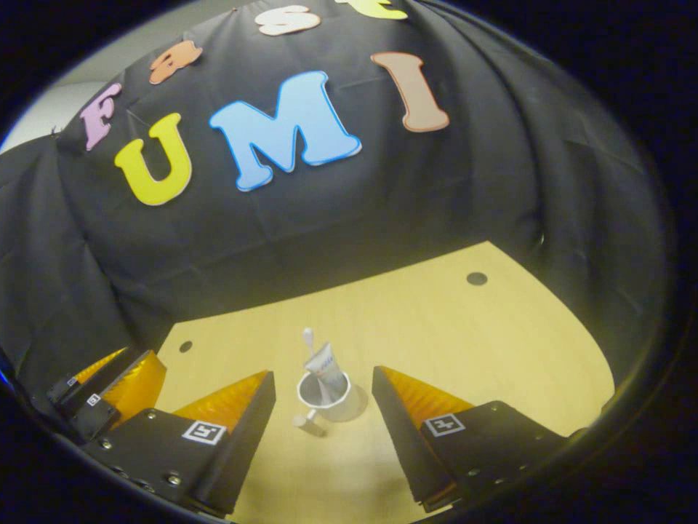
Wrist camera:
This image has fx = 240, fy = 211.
### How far is the toothpaste tube at (x=324, y=362) from where the picture was taken?
0.24 m

### Need to know if the coaster at (x=362, y=403) is further from the camera than pixel (x=239, y=278).
No

### Estimate the camera's range to the wooden desktop at (x=455, y=327).
0.40 m

### I need to know: is pixel (x=381, y=123) nearer the camera than pixel (x=192, y=316) is?
Yes

### Depth-wise, which is further back, pixel (x=183, y=358) or pixel (x=452, y=388)?
Pixel (x=183, y=358)

### Depth reading at pixel (x=465, y=172)?
0.48 m

### Give me the direct distance from the wooden desktop at (x=455, y=327) to pixel (x=465, y=172).
0.39 m

### Find the distance between the coaster at (x=362, y=403) and pixel (x=192, y=316).
0.66 m

